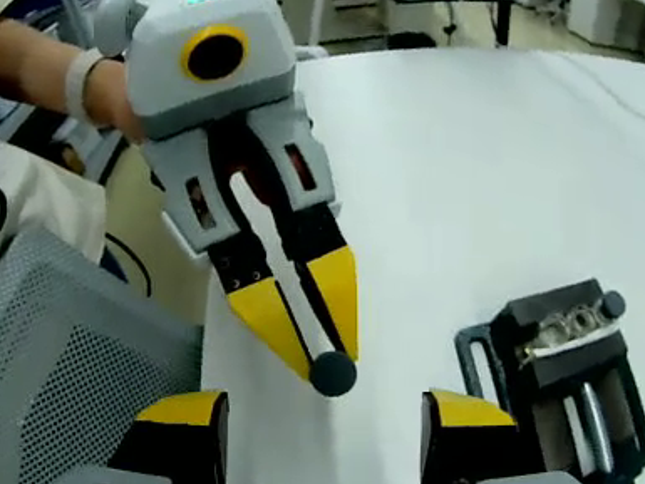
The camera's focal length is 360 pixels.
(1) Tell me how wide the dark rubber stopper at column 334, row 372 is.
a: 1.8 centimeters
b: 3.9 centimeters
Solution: a
